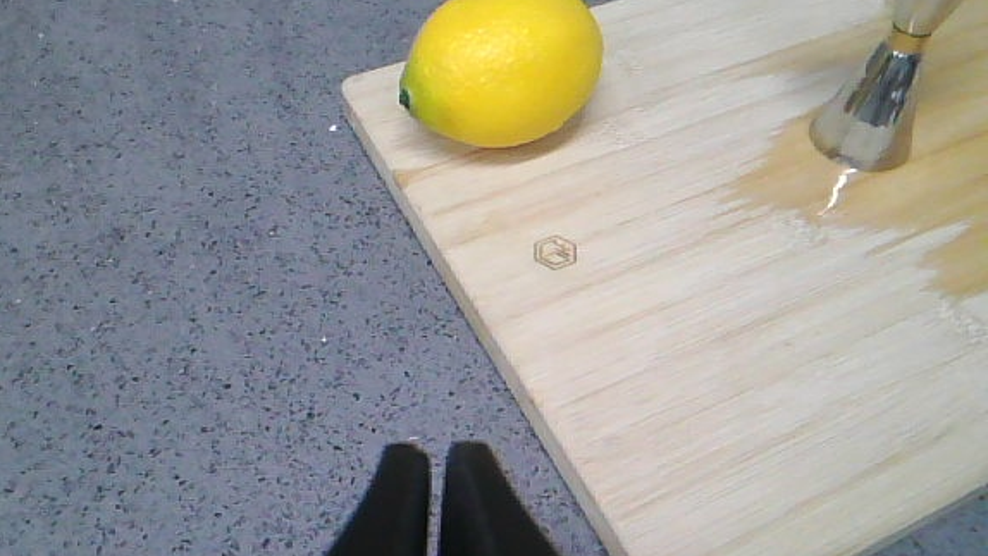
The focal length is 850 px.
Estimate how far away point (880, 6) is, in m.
0.433
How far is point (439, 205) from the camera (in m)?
0.339
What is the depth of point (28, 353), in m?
0.317
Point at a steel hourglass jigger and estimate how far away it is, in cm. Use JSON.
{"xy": [902, 40], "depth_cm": 32.8}
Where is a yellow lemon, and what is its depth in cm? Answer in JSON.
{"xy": [505, 62], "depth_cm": 31.8}
